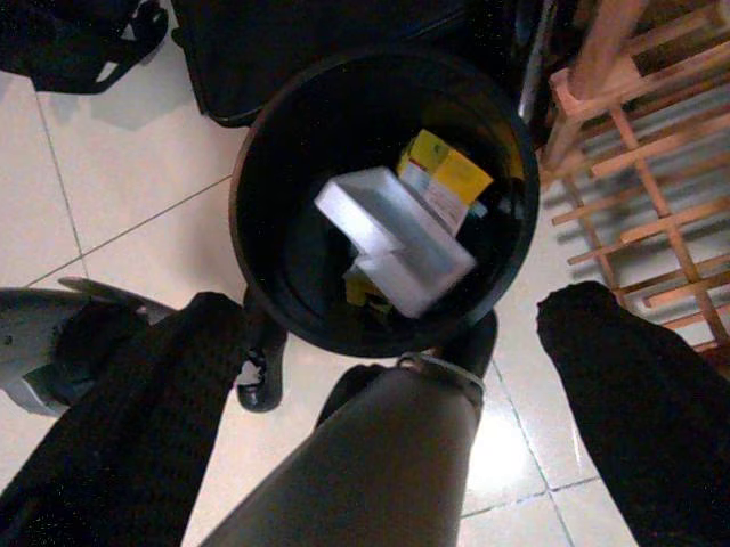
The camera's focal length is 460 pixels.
Say the depth of the spot at pixel <554, 359>. I need it in centimetres.

9.8 centimetres, roughly.

The spot at pixel <602, 49> or the spot at pixel <24, 23>, which one's closer?

the spot at pixel <602, 49>

At what distance from the camera does the spot at pixel <37, 23> appear in centimetres?

Maybe 54.5 centimetres.

Is the spot at pixel <470, 112> out past 70 centimetres from the camera? (Y/N)

N.

Identify whichever of the spot at pixel <565, 254> and the spot at pixel <329, 106> lies farther from the camera.

That would be the spot at pixel <565, 254>.

Could you work out the distance between the spot at pixel <554, 359> and the spot at pixel <24, 23> in centimetres?

The distance is about 69.5 centimetres.

